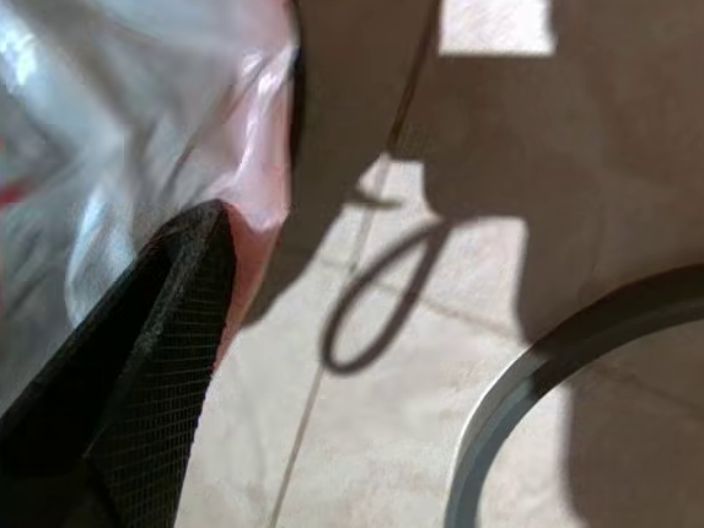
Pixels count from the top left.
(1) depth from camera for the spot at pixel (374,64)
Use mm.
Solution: 273 millimeters.
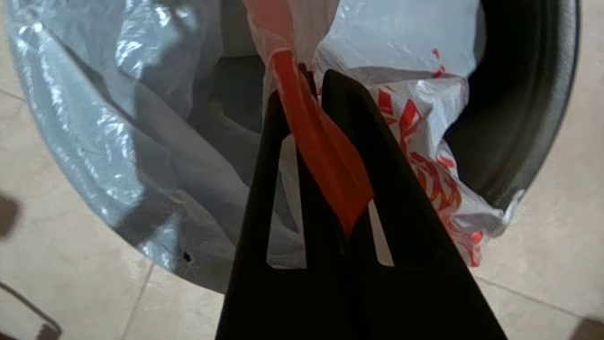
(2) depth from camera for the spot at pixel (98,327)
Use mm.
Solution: 660 millimeters.
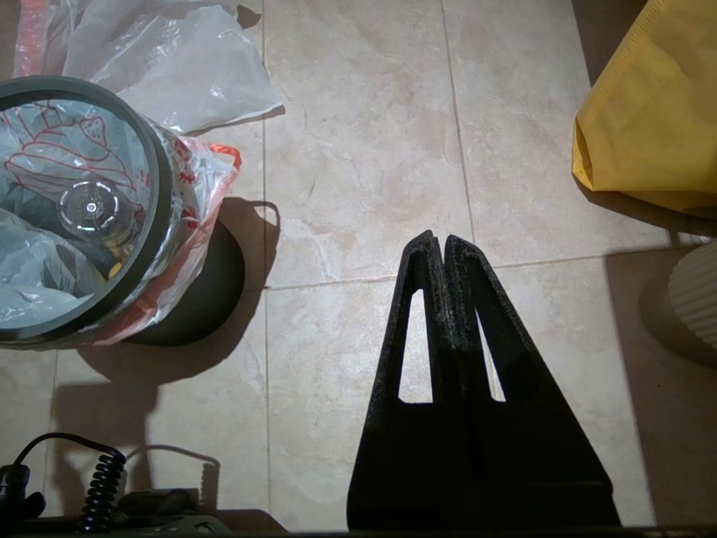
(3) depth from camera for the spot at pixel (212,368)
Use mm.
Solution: 699 millimeters.
